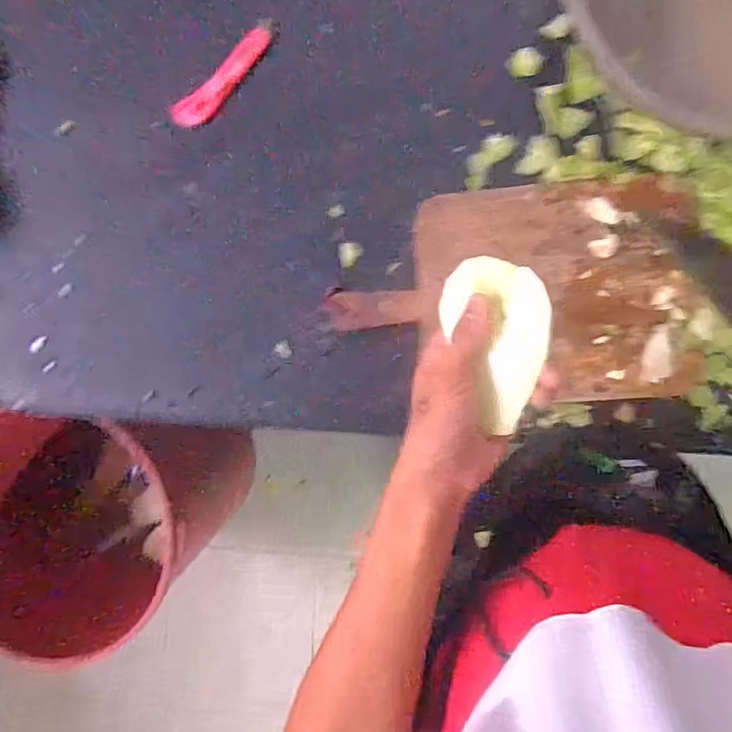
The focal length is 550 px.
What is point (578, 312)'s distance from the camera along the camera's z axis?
586 millimetres

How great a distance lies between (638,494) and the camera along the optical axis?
0.45m

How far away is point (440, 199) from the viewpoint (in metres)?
0.60

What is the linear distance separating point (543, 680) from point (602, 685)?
0.03 meters

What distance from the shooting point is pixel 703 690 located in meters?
0.27

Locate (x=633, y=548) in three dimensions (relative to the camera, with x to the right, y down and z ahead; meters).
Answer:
(0.202, 0.137, 0.417)

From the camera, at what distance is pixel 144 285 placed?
73.9 centimetres

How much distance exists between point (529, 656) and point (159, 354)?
0.56 m

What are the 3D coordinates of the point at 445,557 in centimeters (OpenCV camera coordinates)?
(5.3, 12.8, 37.3)

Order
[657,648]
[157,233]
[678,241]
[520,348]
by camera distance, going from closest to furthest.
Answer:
[657,648]
[520,348]
[678,241]
[157,233]

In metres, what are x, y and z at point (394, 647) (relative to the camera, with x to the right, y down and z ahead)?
(0.018, 0.178, 0.355)

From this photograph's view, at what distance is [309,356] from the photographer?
0.66 meters

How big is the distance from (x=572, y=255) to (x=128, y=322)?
555mm

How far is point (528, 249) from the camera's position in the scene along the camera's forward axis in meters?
0.59

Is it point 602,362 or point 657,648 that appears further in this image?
point 602,362

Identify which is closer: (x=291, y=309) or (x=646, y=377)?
(x=646, y=377)

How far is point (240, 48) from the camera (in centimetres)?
63.5

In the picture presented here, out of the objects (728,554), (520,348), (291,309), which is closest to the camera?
(520,348)

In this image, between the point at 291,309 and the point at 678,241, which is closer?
the point at 678,241

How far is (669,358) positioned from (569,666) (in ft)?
1.28

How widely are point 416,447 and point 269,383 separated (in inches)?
13.57

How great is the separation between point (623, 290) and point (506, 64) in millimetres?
283

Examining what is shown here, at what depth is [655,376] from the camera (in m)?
0.58
